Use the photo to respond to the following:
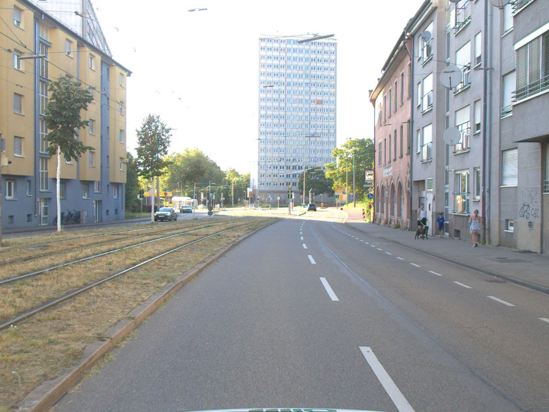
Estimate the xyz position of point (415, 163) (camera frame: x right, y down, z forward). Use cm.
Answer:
(878, -254, 3463)

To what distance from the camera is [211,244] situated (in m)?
19.2

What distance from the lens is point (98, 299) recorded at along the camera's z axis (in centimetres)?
806

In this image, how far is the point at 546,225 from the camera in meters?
17.8

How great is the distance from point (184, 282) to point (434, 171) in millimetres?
22609

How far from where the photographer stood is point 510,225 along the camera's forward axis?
68.2 feet

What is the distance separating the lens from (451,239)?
2626cm

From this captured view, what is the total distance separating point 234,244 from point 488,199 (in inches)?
403

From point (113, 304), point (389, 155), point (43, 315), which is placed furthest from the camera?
point (389, 155)

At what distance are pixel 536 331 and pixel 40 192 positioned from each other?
132 ft

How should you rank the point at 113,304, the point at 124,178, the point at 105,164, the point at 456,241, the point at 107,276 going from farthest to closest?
the point at 124,178
the point at 105,164
the point at 456,241
the point at 107,276
the point at 113,304

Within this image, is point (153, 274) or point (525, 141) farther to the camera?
point (525, 141)

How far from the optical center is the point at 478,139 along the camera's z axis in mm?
23647

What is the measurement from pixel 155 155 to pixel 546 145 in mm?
29218

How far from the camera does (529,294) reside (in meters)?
10.5

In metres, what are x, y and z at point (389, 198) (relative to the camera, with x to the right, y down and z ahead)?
(9.41, -0.60, 45.56)

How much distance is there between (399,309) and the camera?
331 inches

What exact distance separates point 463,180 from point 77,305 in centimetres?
2222

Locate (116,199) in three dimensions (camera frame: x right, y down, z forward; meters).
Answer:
(-16.53, -0.63, 57.51)

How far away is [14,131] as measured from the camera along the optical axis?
36757 millimetres

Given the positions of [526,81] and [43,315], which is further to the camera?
[526,81]

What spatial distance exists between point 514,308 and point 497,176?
13.7 metres

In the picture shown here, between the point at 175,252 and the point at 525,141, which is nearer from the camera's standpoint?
the point at 175,252
